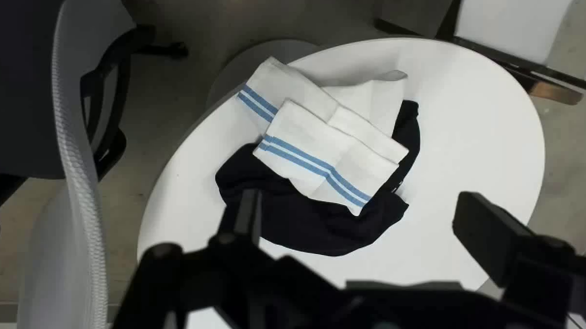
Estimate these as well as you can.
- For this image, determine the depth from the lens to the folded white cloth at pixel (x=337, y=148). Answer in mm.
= 566
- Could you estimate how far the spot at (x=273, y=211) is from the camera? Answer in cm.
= 61.9
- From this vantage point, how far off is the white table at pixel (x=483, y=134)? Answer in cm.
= 67.1
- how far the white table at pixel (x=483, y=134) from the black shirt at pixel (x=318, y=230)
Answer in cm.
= 36.0
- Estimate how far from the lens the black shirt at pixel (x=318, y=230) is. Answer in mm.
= 630
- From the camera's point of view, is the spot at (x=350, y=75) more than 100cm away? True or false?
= false
